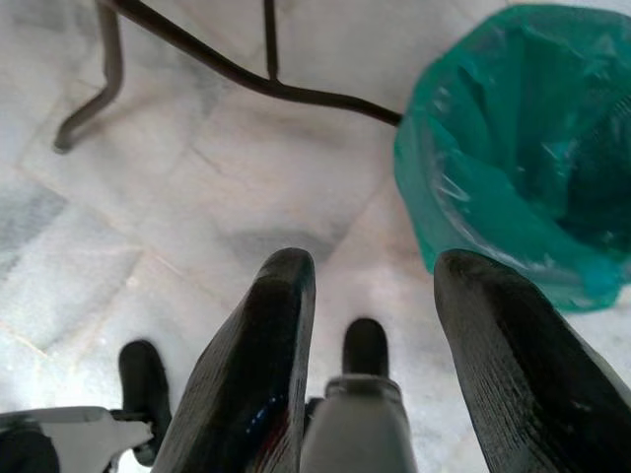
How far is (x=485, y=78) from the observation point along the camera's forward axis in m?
0.39

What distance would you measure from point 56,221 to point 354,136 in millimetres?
554

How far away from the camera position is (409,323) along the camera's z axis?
62.5cm

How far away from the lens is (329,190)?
66.9 centimetres

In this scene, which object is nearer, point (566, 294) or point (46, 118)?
point (566, 294)

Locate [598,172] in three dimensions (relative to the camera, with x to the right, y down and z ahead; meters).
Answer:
(0.344, -0.073, 0.481)

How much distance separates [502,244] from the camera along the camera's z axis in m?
0.36

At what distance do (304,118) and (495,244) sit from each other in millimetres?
430

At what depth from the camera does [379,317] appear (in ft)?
2.08

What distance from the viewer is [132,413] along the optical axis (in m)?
0.57

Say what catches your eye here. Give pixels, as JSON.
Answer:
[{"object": "green bin", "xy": [523, 148]}]

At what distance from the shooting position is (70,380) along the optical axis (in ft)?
2.19

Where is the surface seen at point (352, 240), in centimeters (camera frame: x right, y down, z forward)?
(6.0, 1.3, 65.4)

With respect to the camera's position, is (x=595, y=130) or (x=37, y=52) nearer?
(x=595, y=130)

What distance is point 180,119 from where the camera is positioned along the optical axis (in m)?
0.72

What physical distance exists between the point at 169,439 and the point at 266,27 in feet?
2.02

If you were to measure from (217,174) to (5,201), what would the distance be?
0.41 metres
